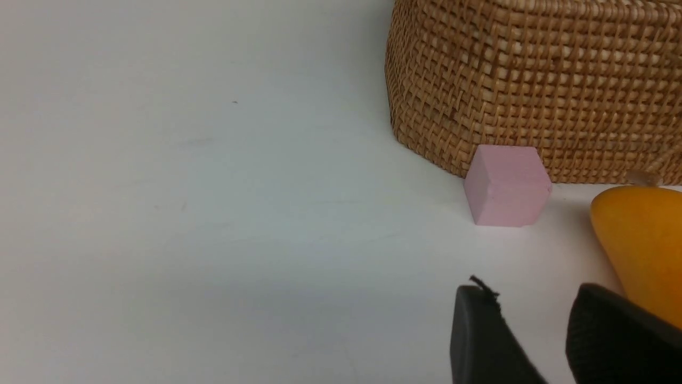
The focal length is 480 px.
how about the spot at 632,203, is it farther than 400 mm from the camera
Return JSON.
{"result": false}
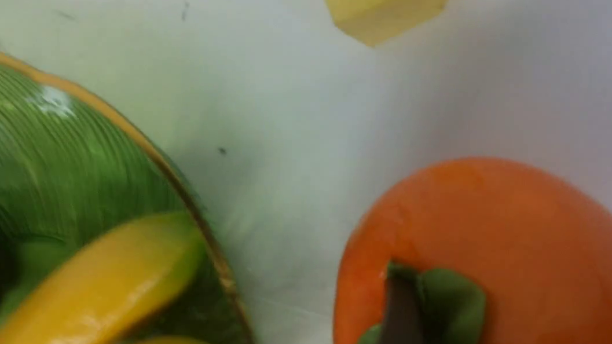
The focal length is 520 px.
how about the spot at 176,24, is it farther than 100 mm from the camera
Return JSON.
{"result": true}
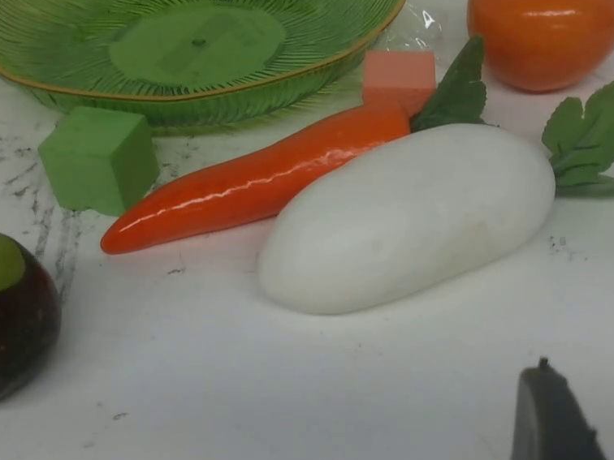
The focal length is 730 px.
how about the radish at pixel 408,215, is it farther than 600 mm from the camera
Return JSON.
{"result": false}
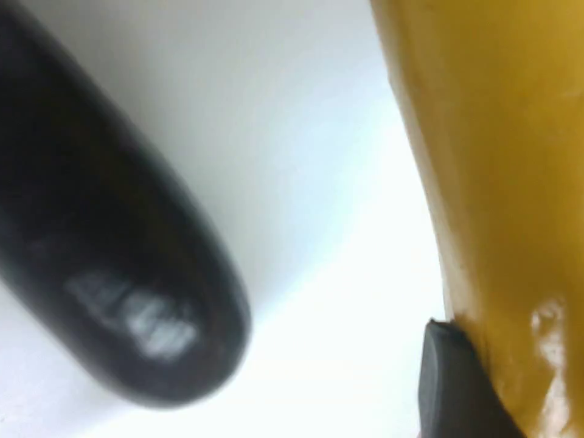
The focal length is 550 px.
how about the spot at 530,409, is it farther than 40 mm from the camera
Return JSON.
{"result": true}
